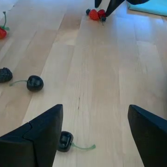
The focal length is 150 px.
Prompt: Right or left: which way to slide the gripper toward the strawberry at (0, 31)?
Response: left

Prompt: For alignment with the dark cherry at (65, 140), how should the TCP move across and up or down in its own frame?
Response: left 3.1 centimetres, down 6.8 centimetres

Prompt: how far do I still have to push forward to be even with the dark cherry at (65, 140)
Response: 5.0 centimetres

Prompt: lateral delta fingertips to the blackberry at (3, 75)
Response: left 13.5 centimetres

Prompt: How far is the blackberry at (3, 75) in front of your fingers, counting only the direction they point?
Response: 12.8 centimetres

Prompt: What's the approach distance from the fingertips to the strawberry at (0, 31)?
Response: 22.4 centimetres

